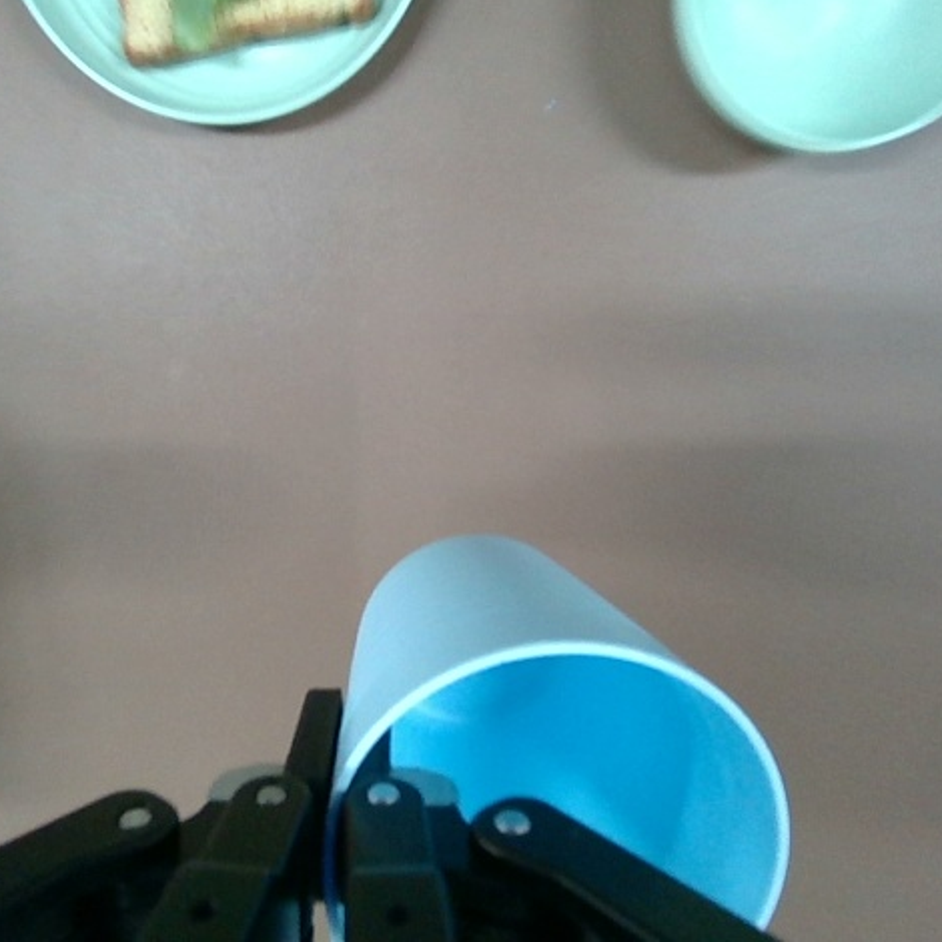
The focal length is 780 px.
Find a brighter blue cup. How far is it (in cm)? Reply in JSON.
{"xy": [512, 682], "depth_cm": 21.3}
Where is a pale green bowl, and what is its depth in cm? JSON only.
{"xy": [818, 65], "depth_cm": 34.4}
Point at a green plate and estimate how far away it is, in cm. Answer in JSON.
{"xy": [261, 81], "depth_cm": 36.4}
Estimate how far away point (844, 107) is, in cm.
33.9
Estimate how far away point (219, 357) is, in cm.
40.8
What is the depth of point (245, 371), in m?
0.410
